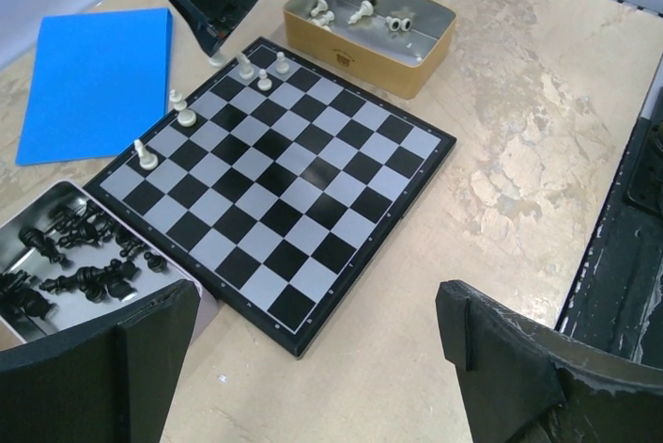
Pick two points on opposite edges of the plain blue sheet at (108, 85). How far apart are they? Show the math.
Physical size ≈ 16.2 cm
Opposite edges: (30, 91), (167, 81)
Size in pixels = √((167 - 30)² + (91 - 81)²) = 137 px
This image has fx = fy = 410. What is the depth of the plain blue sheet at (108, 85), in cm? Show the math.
Distance from the camera = focal length × physical size / size in pixels = 410 × 16.2 / 137 = 48.5 cm
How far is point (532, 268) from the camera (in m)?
0.390
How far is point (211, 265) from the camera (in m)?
0.372
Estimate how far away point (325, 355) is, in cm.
35.3
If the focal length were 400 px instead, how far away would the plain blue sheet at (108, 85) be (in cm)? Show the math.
Distance from the camera = focal length × physical size / size in pixels = 400 × 16.2 / 137 = 47.3 cm
